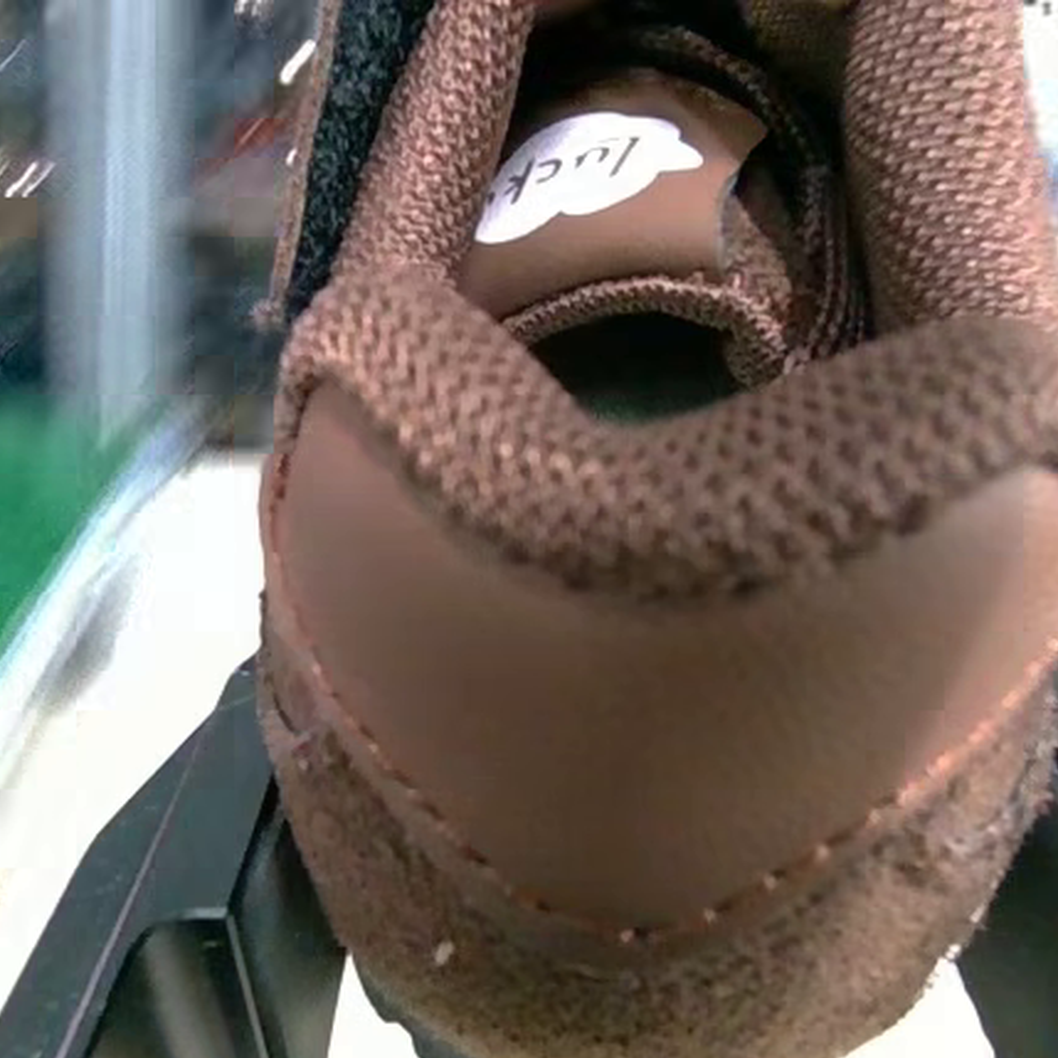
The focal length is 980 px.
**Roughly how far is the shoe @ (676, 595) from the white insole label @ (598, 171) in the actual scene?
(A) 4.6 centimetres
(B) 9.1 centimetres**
A

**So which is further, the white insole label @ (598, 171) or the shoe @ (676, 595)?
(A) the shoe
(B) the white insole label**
B

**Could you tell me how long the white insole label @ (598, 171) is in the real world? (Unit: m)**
0.017 metres

